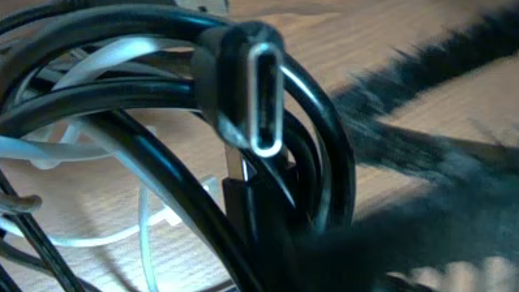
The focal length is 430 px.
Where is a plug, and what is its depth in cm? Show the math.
Location: (237, 55)
Opposite edges: (237, 24), (237, 146)
Size in the image = 146 - 24 = 122 px
True size: about 1.9 cm
Distance from the camera = focal length * true size / size in the image = 430 * 1.9 / 122 = 6.7 cm
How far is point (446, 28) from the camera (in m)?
0.329
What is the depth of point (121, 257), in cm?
23.3
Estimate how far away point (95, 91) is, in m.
0.075
